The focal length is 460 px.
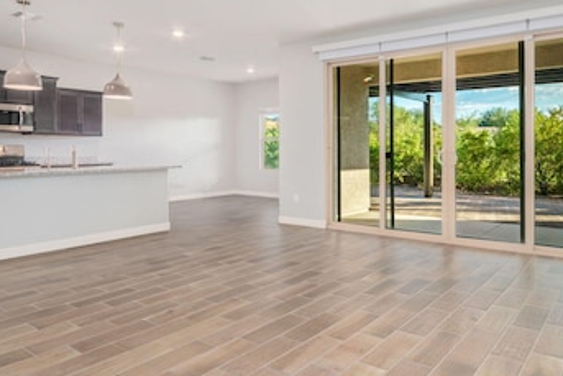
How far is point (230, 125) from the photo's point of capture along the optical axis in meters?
11.2

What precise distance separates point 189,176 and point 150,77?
237cm

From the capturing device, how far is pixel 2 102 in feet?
21.9

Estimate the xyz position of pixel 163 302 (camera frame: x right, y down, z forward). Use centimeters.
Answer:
(-88, 84, 351)

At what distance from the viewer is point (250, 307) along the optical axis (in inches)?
134

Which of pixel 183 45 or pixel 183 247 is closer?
pixel 183 247

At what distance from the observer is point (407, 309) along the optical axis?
11.2ft

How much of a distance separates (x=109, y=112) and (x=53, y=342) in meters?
6.61

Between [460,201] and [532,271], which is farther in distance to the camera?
[460,201]

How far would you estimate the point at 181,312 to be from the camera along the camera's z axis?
331cm

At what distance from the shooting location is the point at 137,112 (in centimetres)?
917

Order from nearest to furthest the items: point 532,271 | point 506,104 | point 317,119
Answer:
point 532,271, point 506,104, point 317,119

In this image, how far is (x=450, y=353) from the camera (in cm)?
272

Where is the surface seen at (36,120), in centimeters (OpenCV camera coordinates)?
(-390, -109, 714)

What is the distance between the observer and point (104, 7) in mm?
5041

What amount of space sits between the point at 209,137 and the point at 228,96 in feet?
3.95

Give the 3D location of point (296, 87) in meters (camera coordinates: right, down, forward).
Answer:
(0.22, -1.51, 6.71)

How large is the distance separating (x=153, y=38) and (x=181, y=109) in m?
3.58

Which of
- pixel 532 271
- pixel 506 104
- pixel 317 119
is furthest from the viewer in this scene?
pixel 317 119

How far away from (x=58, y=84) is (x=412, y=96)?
593cm

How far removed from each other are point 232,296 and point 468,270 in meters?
2.28

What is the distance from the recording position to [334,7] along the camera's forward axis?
5071 mm

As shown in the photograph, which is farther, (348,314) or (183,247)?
(183,247)
